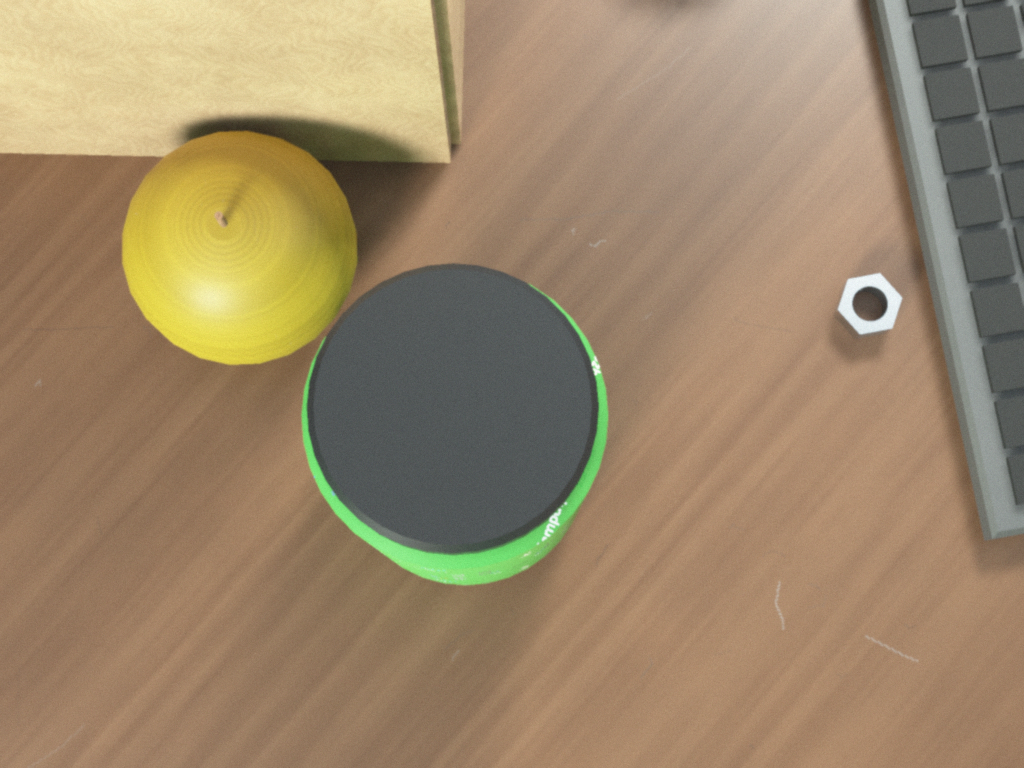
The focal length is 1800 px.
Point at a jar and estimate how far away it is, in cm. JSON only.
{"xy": [456, 421], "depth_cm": 46.3}
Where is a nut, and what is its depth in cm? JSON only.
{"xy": [880, 292], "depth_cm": 61.3}
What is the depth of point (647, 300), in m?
0.62
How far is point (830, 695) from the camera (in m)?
0.60
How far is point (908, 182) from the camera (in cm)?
62.2
